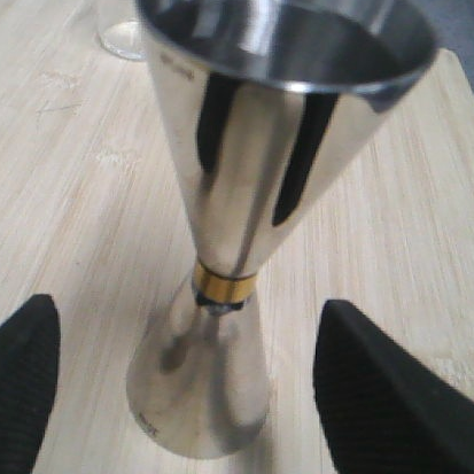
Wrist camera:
**Question:** How far are the pincers' tips from the jigger located at <281, 52>?
A) 10.6 cm B) 5.9 cm
**Answer:** B)

**Question:** Measure the sideways offset of the wooden cutting board located at <6, 176> from the jaws.
A) left 7.0 cm B) right 7.0 cm
**Answer:** A)

**Question:** how far do I still have to push forward to be even with the wooden cutting board located at <6, 176>
A) 52.2 cm B) 5.1 cm C) 24.0 cm D) 11.0 cm
**Answer:** D)

